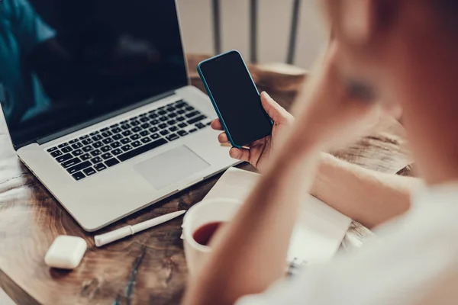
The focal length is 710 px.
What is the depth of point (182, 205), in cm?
101.7
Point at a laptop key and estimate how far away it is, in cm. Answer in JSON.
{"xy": [142, 149], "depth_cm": 111.1}
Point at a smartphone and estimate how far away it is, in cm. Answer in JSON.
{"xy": [235, 98], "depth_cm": 105.1}
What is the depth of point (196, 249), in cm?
84.3
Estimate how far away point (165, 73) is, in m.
1.230
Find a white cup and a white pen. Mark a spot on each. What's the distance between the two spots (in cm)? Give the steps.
White cup: at (198, 221), depth ~ 88.9 cm
White pen: at (134, 229), depth ~ 96.7 cm
Gap across the image ~ 9.3 cm
Depth gap = 96.7 - 88.9 = 7.8 cm
Total distance = sqrt(gap across the image**2 + depth gap**2) = sqrt(9.3**2 + 7.8**2) = 12.1 cm
